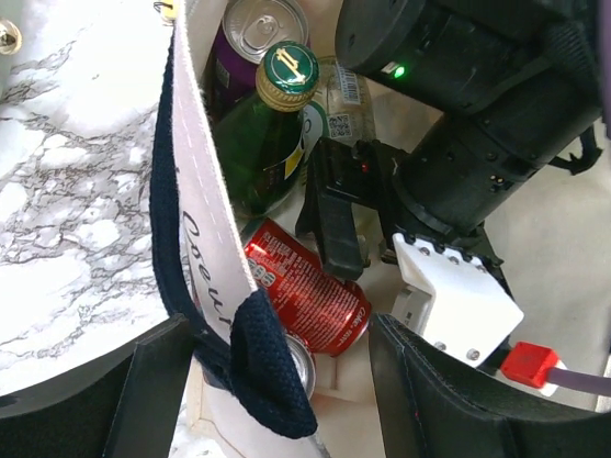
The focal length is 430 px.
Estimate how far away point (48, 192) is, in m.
0.332
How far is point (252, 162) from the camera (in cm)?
24.4
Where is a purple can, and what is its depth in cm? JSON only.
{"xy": [256, 24], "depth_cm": 26.4}
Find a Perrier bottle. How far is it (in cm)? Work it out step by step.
Pixel: (258, 137)
Edge pixels: (221, 120), (303, 135)
Size in the image = sqrt((303 - 221)^2 + (135 - 120)^2) = 83 px
True size: about 4.7 cm
Depth = focal length * true size / size in the image = 430 * 4.7 / 83 = 24.3 cm
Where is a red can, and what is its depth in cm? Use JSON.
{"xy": [324, 310], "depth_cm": 31.4}
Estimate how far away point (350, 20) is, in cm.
17.5
